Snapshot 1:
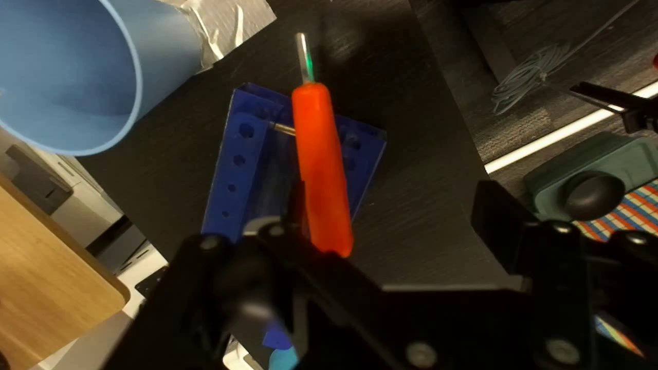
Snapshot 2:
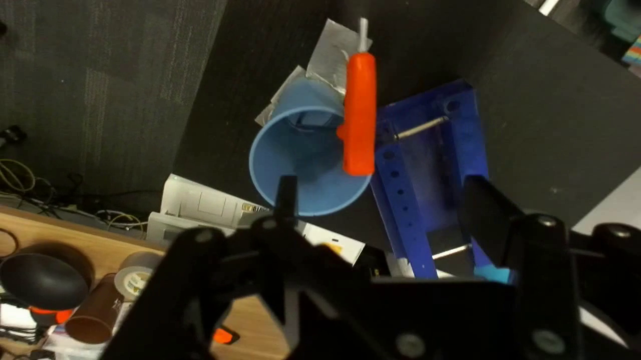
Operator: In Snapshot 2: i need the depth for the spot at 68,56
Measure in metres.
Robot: 1.184
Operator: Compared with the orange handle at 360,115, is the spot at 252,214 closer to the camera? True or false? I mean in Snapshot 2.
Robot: false
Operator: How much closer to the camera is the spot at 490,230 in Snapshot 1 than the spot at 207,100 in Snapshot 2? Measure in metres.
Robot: 0.205
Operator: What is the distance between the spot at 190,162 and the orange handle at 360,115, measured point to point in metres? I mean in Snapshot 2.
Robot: 0.222
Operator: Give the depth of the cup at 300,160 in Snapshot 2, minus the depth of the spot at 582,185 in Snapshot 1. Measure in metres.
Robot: -0.793
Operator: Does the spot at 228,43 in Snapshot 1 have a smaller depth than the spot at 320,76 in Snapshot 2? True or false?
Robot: true
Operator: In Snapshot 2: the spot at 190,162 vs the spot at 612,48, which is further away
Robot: spot at 612,48
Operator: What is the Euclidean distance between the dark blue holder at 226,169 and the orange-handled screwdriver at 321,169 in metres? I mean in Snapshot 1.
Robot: 0.108
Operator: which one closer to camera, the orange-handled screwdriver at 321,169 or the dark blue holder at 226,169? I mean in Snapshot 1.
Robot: orange-handled screwdriver
